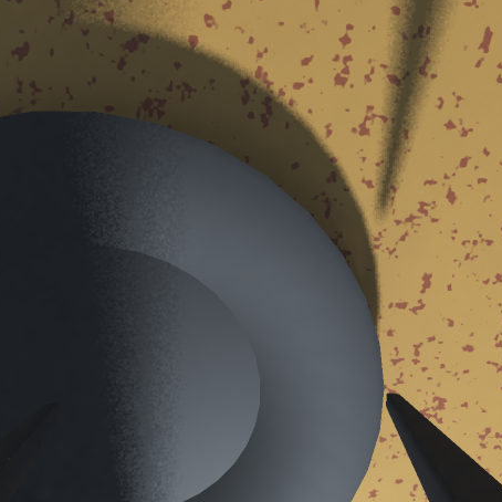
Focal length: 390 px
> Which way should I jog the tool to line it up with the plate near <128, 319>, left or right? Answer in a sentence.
Relative to my fingers, the plate near <128, 319> is on my left.
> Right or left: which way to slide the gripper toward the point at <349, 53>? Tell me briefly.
Measured against the claw, the point at <349, 53> lies right.
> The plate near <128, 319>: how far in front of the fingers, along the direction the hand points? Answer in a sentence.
Ignoring sideways offset, the plate near <128, 319> is ahead of the fingertips along the gripper's pointing direction by 2.5 cm.
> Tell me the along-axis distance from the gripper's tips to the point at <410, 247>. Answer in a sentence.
Depth-wise, along the approach, the point at <410, 247> lies in front of the fingers by 3.0 cm.
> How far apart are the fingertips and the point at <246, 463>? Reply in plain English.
Straight-line range from the fingertips to the point at <246, 463>: 5.2 cm.
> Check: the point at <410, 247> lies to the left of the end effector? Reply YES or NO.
NO
